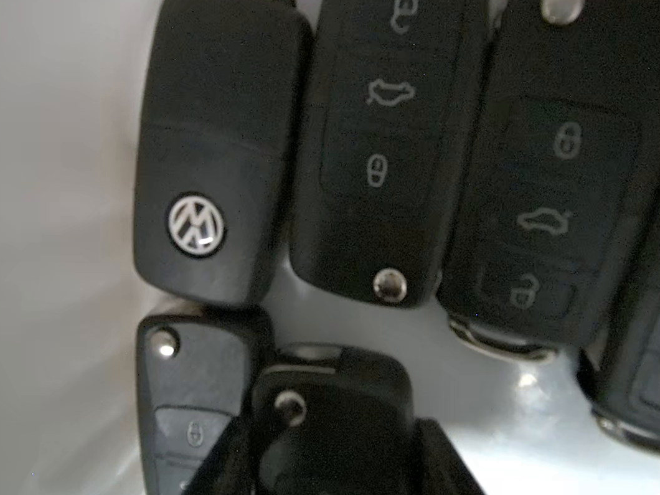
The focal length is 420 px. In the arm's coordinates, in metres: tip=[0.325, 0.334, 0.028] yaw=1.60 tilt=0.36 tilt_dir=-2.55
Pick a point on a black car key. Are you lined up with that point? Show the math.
Black car key: pixel (330, 469)
Where the gripper would land: (339, 436)
Error right in the picture ≈ 0.000 m
Error up in the picture ≈ 0.002 m
Picture right, in the arm's axes = (cos(yaw), sin(yaw)) = (cos(1.60), sin(1.60)) = (-0.029, 1.000)
Picture up, in the arm's axes = (-sin(yaw), cos(yaw)) = (-1.000, -0.029)
Move = error right * picture right + error up * picture up = 0.000 * (-0.029, 1.000) + 0.002 * (-1.000, -0.029) = (-0.002, 0.000) m
Goal = tip + move = (0.325, 0.334) + (-0.002, 0.000) = (0.323, 0.334) m
Length of the move = sqrt((-0.002)^2 + 0.000^2) = 0.002 m
Lined up (within 0.02 m)? 0.002 < 0.02, so yes
